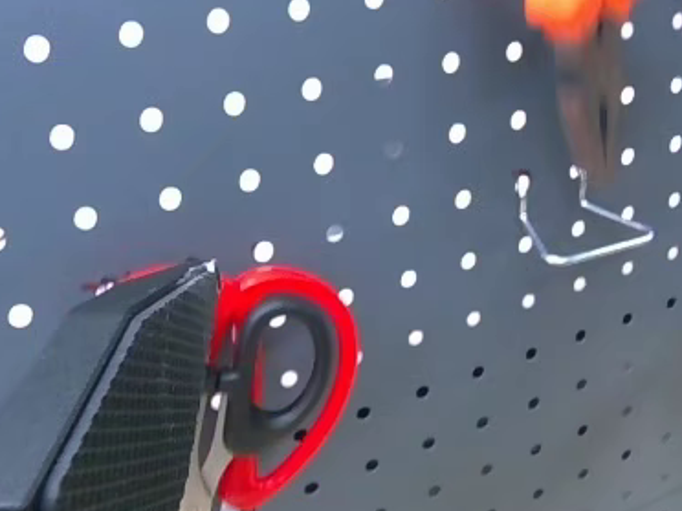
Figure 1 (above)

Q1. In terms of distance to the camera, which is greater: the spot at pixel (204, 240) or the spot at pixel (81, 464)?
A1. The spot at pixel (204, 240).

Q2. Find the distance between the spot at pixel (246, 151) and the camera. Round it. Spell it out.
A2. Nine inches.

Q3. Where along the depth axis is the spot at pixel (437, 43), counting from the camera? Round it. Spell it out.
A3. Nine inches.

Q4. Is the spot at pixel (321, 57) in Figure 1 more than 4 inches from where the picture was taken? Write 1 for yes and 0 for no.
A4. 1

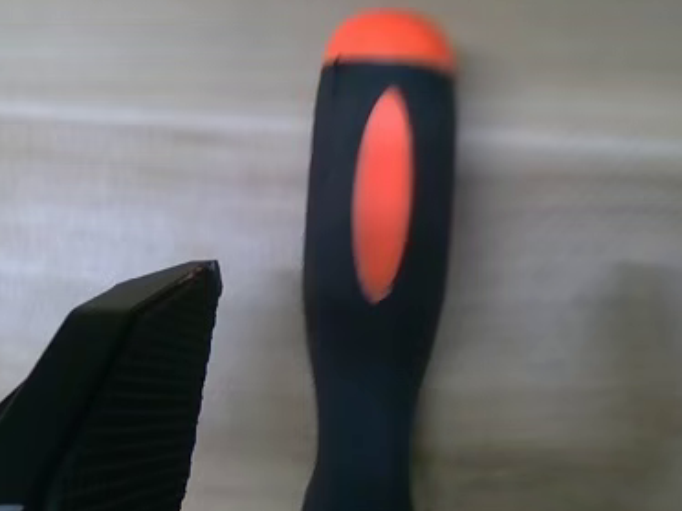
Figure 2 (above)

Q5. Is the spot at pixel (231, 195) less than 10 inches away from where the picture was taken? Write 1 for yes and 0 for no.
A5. 1

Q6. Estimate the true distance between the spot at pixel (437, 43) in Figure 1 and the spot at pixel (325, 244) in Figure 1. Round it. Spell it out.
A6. Three inches.

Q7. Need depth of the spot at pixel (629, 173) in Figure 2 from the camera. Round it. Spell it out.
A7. Five inches.

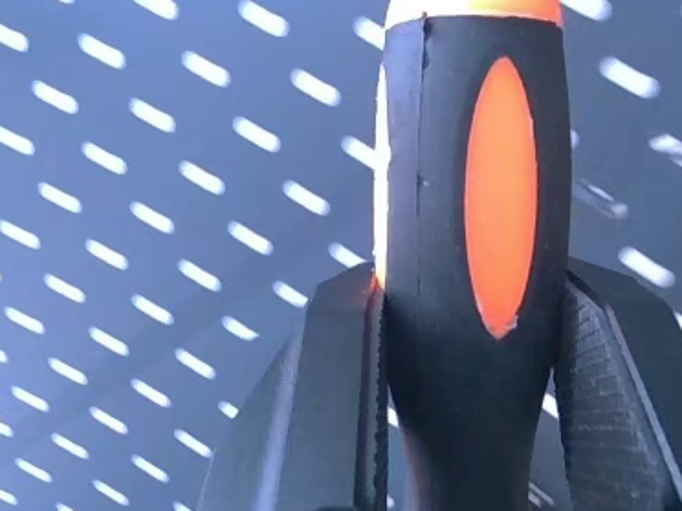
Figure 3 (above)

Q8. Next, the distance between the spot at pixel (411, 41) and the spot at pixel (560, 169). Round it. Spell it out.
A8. One inch.

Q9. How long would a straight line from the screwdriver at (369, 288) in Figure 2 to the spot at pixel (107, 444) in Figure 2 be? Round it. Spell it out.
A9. Two inches.

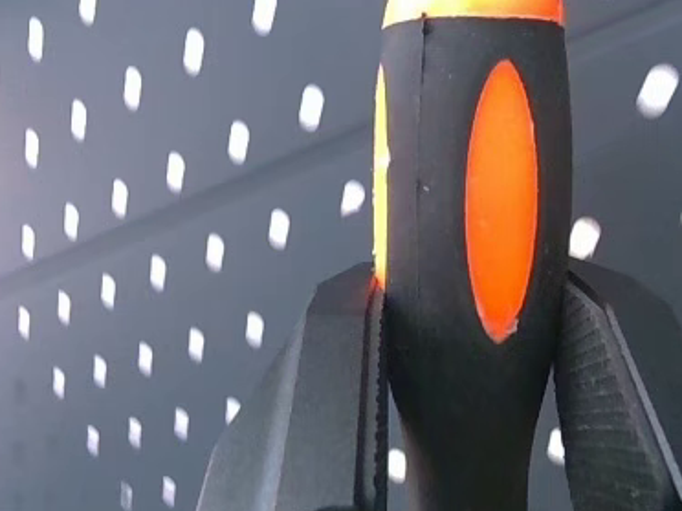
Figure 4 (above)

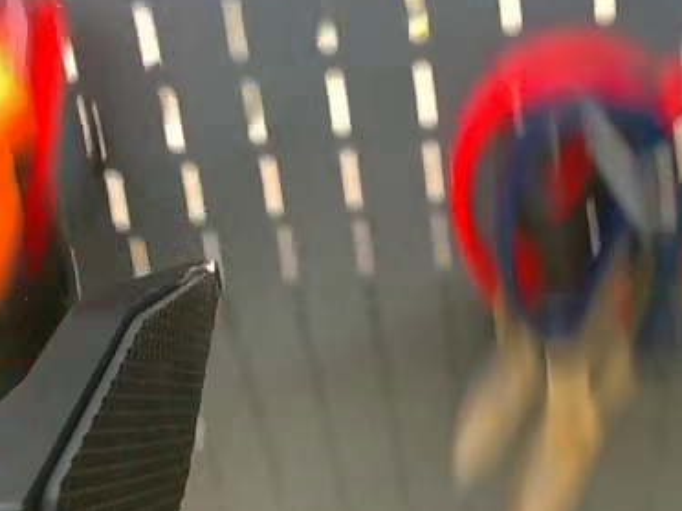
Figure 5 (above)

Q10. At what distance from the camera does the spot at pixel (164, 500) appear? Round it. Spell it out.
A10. Three inches.

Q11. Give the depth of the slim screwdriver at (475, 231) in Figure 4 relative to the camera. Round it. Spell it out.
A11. Three inches.

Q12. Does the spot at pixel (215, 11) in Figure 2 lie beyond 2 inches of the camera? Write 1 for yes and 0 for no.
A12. 1

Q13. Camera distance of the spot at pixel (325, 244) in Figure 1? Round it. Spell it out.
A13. Ten inches.

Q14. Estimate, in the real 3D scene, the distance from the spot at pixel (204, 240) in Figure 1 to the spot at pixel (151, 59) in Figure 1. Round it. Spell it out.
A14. Two inches.

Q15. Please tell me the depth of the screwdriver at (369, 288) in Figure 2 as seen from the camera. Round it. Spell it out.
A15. Five inches.

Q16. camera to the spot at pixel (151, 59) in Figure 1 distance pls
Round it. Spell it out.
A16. Eight inches.

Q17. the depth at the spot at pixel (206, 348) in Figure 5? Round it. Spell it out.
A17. Four inches.

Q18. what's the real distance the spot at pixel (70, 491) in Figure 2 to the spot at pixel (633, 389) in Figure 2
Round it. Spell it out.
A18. Four inches.

